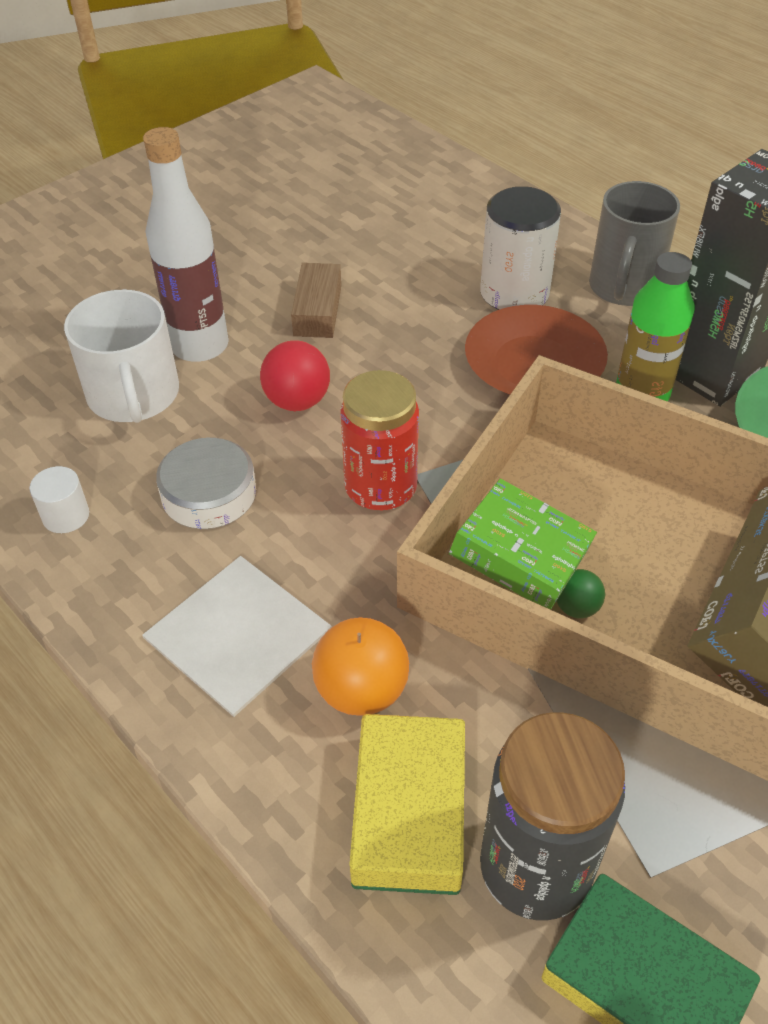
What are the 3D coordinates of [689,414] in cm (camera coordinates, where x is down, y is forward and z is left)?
(-8.4, 90.0, -26.3)

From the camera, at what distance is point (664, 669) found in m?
0.738

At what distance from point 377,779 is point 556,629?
170 millimetres

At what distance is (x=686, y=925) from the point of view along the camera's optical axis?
0.697 meters

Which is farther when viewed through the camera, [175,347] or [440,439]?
[175,347]

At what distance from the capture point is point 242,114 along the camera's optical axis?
4.493 ft

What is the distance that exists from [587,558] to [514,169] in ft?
5.904

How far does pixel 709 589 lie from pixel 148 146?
0.605 metres

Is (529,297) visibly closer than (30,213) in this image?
Yes

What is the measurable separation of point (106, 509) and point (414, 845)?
424 millimetres

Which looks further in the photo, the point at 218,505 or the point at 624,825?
the point at 218,505

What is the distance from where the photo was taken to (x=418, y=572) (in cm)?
81.2

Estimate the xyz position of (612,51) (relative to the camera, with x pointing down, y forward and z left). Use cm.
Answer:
(-124.8, 283.9, -61.9)

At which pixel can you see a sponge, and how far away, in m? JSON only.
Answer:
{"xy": [409, 805], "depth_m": 0.713}

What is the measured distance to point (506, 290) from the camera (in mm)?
1080

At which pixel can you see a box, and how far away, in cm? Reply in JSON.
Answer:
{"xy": [522, 543], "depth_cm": 81.0}

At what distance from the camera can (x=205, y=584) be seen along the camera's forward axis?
876 millimetres

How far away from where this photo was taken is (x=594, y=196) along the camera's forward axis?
2.399m

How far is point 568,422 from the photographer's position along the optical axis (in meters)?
0.977
